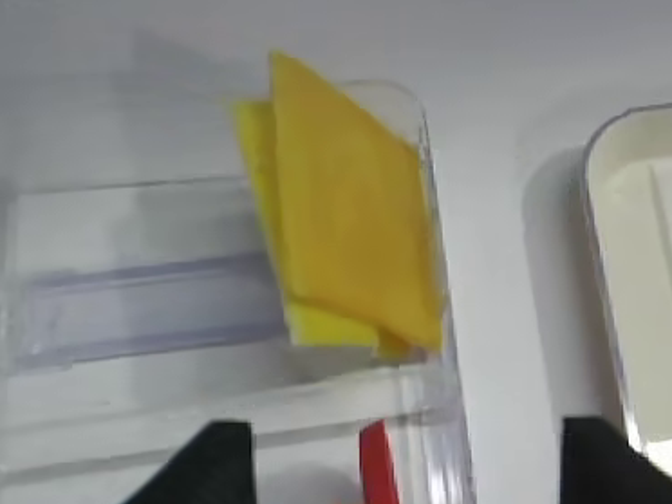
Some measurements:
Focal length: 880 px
<question>how far past point (250,488) is point (512,44), depth-wise
Give it in m. Roughly is fine.</question>
<answer>0.26 meters</answer>
<question>What depth does the camera see point (616,149) at, in m? Roughly is fine.</question>
<answer>0.34 meters</answer>
<question>Tell me how far it is between point (250,488) and point (176,335). Give it in m. Roughly is fine.</question>
<answer>0.24 meters</answer>
